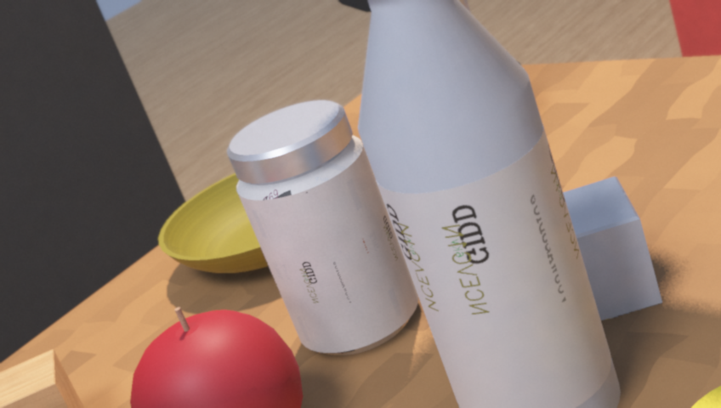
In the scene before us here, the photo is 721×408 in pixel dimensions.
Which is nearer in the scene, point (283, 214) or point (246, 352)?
point (246, 352)

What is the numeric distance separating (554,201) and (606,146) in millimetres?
252

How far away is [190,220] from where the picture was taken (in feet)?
2.288

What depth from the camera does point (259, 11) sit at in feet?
15.986

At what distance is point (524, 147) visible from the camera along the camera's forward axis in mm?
387

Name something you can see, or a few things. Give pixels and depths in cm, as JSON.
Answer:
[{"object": "jar", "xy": [323, 228], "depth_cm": 50.3}]

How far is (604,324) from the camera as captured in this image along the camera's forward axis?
1.609 feet

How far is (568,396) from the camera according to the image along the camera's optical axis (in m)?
0.420

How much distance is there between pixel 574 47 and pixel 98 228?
233.8 cm

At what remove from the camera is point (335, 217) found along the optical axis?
50.3 centimetres

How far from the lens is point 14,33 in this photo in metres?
1.038

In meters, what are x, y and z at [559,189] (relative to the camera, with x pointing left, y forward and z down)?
(-0.070, 0.408, -0.005)

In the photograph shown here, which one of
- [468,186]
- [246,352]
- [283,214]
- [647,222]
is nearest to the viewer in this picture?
[468,186]

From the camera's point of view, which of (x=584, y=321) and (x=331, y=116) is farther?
(x=331, y=116)

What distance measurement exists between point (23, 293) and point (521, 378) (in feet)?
2.423

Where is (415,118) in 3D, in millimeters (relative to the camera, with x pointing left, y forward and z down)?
(-18, 377, -28)

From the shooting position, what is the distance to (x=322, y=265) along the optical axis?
51.0 cm

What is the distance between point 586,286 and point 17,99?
2.443 feet
